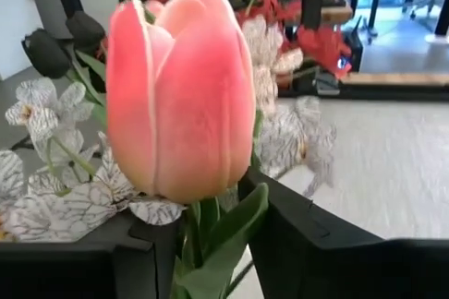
In the tool frame, the pink tulip bud is offset from the fingertips by 13 mm to the left, 39 mm up and 23 mm back.
